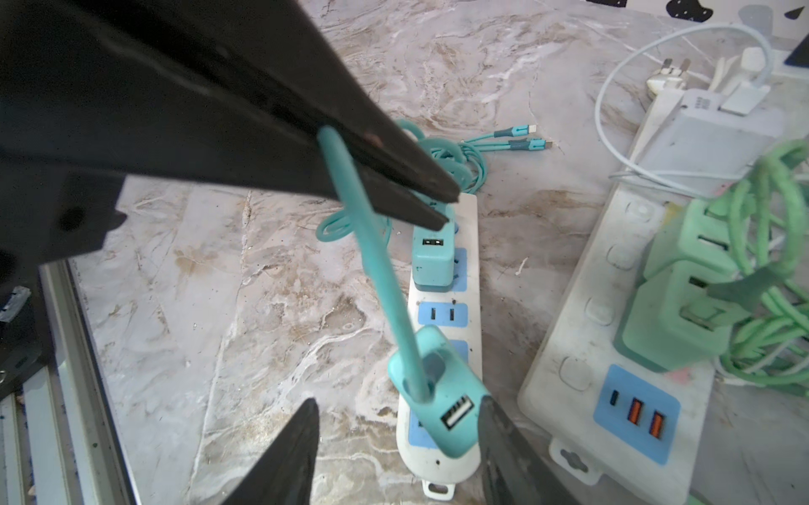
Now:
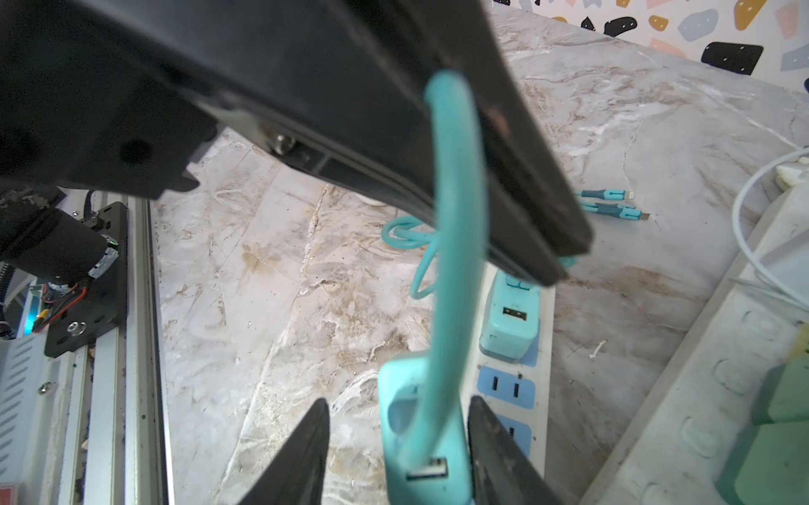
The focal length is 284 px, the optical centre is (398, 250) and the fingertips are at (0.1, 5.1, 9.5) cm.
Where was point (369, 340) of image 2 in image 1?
[319, 310]
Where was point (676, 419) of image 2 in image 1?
[581, 302]
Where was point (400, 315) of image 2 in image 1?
[345, 280]
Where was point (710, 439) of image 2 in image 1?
[607, 310]
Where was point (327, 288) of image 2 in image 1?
[270, 272]
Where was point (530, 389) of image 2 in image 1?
[463, 310]
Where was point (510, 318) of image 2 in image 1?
[430, 247]
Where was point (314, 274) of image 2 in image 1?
[255, 262]
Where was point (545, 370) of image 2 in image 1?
[475, 291]
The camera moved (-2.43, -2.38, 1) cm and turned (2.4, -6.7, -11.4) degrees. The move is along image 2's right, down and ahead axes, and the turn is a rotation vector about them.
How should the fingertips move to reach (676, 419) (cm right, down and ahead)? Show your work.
Match in image 1: (581, 302)
Lens distortion: small
Corrected for the turn = (581, 302) rotated by (-2.4, 6.7, 11.4) degrees = (617, 362)
Parallax in x = 617 − 676 = -59 px
Pixels from centre = 617 − 398 = 219 px
Depth = (focal length × move right − pixels from centre × move ahead) ÷ parallax = (284 × (-2.43) − 219 × 1) ÷ (-59) = (-690.12 − 219) ÷ (-59) = -909.12 ÷ (-59) = 15.4 cm
Right of the camera ≈ 15.2 cm
Down from the camera ≈ 8.6 cm
Offset = (right, down, depth) − fingertips = (15.2, 8.6, 15.4) − (0.1, 5.1, 9.5) = (15.1, 3.5, 5.9) cm
Between the fingers? no
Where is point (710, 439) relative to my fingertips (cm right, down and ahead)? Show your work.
Match in image 1: (607, 310)
Lens distortion: small
Corrected for the turn = (607, 310) rotated by (-2.4, 6.7, 11.4) degrees = (647, 378)
Parallax in x = 647 − 710 = -63 px
Pixels from centre = 647 − 398 = 249 px
Depth = (focal length × move right − pixels from centre × move ahead) ÷ parallax = (284 × (-2.43) − 249 × 1) ÷ (-63) = (-690.12 − 249) ÷ (-63) = -939.12 ÷ (-63) = 14.9 cm
Right of the camera ≈ 16.5 cm
Down from the camera ≈ 9.3 cm
Offset = (right, down, depth) − fingertips = (16.5, 9.3, 14.9) − (0.1, 5.1, 9.5) = (16.4, 4.2, 5.4) cm
Between the fingers? no
